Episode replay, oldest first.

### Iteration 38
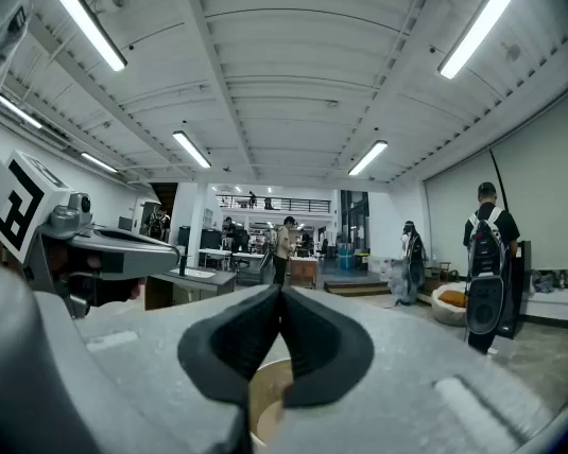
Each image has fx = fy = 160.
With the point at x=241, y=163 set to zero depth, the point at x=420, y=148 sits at -4.1 feet.

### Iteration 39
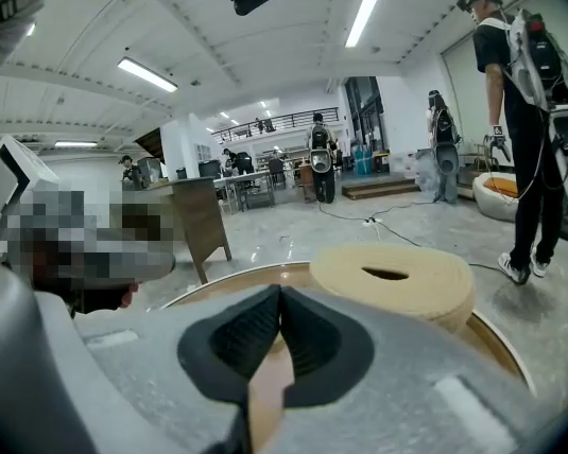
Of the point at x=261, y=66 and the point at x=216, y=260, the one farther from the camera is the point at x=261, y=66.
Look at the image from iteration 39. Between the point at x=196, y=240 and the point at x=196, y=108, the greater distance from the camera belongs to the point at x=196, y=108.
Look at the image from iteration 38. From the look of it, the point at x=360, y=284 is 12.1 feet from the camera.
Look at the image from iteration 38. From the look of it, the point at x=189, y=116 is 6.4 feet from the camera.
